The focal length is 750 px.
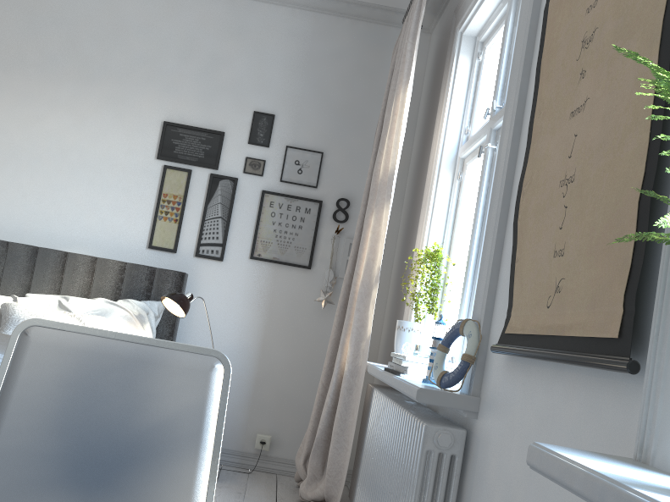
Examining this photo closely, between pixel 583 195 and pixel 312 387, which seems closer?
pixel 583 195

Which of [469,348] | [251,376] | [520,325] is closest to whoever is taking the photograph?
[520,325]

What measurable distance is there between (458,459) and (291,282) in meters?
2.37

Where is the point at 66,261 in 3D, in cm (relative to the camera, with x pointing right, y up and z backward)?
(-151, -6, -419)

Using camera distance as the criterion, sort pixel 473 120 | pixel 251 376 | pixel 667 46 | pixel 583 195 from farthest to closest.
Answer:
pixel 251 376
pixel 473 120
pixel 583 195
pixel 667 46

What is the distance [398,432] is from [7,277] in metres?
2.63

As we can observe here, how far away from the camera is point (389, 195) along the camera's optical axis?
342 centimetres

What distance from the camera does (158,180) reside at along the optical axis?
443cm

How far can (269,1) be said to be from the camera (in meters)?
4.56

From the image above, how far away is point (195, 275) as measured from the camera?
4.39m

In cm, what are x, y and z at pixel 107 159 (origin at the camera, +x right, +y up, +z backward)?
(-135, 54, -442)

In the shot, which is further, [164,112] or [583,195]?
[164,112]

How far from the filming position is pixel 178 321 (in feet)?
13.9

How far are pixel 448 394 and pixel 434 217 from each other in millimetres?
1443

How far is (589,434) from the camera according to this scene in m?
1.43

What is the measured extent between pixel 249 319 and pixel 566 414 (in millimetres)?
3002

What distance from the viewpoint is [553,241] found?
67.5 inches

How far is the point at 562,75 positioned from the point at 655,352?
88 centimetres

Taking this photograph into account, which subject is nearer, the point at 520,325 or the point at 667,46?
the point at 667,46

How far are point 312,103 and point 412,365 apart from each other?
232 cm

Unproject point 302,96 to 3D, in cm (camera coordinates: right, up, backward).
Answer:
(-19, 93, -454)

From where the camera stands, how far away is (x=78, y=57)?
176 inches

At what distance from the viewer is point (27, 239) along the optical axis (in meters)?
4.34
